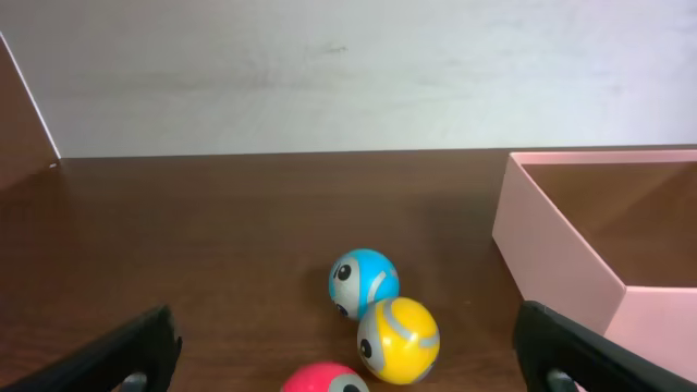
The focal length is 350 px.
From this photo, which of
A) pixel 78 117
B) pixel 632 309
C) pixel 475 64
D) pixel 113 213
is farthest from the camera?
pixel 78 117

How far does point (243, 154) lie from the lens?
62.9cm

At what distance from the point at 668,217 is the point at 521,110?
281 mm

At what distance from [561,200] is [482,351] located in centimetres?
19.1

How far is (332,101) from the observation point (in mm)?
587

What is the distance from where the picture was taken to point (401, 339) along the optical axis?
229 mm

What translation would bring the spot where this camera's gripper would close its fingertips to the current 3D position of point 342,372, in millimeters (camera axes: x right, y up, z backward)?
(-3, -70, -111)

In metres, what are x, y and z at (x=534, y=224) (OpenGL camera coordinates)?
(0.157, -0.024, -0.300)

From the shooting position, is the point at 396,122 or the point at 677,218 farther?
the point at 396,122

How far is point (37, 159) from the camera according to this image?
0.598 meters

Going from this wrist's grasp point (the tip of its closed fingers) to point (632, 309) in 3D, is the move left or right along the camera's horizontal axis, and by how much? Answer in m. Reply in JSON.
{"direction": "right", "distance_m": 0.162}

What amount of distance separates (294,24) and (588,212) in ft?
1.526

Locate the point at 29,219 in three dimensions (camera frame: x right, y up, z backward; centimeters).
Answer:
(-42.6, -3.0, -46.6)

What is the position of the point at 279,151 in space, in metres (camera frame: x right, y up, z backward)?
(-0.126, 0.080, -0.631)

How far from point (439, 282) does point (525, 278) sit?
7.7 cm

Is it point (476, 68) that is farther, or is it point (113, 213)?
point (476, 68)

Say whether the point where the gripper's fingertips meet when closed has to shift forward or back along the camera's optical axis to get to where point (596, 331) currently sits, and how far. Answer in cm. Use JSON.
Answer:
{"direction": "forward", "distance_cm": 12.3}

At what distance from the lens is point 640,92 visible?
22.58 inches

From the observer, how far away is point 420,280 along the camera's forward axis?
1.133 ft

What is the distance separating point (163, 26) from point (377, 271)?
0.510 metres

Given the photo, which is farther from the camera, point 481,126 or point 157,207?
point 481,126

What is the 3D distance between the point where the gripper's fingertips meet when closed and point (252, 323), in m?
0.241

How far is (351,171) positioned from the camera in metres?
0.559

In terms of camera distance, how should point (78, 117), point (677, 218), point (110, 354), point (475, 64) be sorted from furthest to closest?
point (78, 117)
point (475, 64)
point (677, 218)
point (110, 354)

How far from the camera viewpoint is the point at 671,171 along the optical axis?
0.347m

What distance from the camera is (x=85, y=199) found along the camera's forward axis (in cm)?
50.7

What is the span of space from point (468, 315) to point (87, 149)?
0.694 meters
